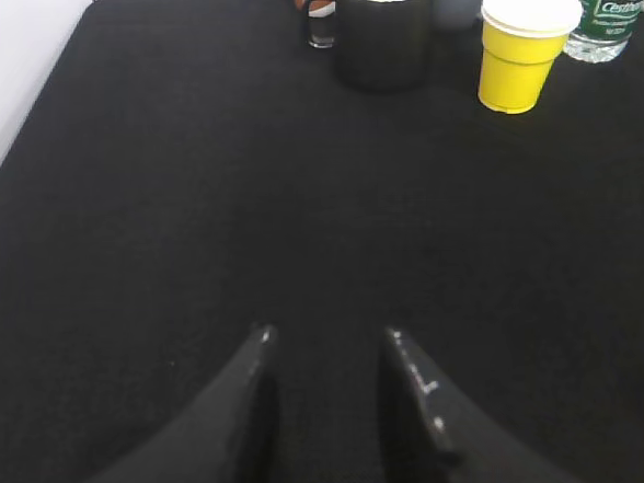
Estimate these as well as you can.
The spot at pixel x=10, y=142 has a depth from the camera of four hundred sixty-eight millimetres.
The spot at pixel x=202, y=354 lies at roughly three hundred ten millimetres from the camera.
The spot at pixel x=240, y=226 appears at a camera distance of three hundred seventy-three millimetres.
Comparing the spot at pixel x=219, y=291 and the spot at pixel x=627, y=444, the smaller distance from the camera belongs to the spot at pixel x=627, y=444.
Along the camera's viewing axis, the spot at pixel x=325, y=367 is three hundred three millimetres out.
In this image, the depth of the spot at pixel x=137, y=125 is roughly four hundred forty-nine millimetres.
